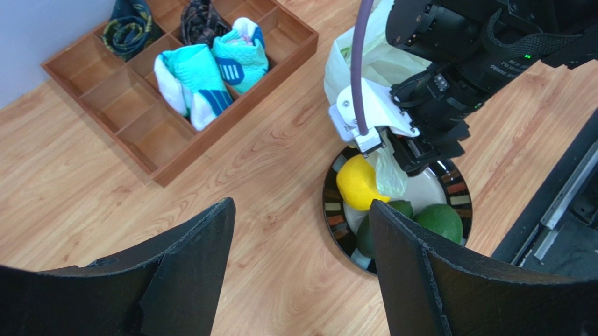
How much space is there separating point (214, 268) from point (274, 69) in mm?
406

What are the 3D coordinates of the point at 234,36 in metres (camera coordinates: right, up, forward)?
(-0.103, 0.202, 0.453)

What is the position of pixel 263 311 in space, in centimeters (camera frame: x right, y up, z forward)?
(-5.4, -19.2, 41.1)

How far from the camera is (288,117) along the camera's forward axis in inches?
19.77

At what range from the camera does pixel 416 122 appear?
0.953ft

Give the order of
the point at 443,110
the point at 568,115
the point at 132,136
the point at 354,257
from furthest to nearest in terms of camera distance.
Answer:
the point at 568,115 → the point at 132,136 → the point at 354,257 → the point at 443,110

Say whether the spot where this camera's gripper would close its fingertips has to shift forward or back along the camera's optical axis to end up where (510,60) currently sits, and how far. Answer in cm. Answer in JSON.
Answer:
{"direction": "forward", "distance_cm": 6.6}

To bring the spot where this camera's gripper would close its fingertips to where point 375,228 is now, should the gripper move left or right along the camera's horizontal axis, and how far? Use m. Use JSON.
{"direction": "right", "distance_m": 0.034}

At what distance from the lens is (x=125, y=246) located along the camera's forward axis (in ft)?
1.394

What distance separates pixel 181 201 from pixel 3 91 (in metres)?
0.326

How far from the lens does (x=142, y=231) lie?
0.432m

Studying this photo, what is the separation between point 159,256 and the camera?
0.253ft

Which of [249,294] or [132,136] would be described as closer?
[249,294]

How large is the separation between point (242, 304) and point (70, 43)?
48.9cm

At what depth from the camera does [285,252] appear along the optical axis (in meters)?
0.437

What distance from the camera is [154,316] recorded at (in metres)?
0.070

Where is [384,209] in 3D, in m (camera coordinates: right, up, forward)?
(0.034, -0.016, 0.128)

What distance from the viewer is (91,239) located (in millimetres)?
425

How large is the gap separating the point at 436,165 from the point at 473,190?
0.254 feet

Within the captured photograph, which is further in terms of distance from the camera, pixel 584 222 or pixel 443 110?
pixel 584 222

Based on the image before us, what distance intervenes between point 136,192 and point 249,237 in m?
0.184

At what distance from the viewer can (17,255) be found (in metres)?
0.412

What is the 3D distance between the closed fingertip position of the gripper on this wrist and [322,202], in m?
0.289

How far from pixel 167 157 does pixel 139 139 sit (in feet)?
0.175

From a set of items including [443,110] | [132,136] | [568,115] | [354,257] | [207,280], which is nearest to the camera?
[207,280]

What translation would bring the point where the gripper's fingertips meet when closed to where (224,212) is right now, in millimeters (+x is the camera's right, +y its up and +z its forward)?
(-33, 1, -21)

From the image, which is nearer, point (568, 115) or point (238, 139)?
point (238, 139)
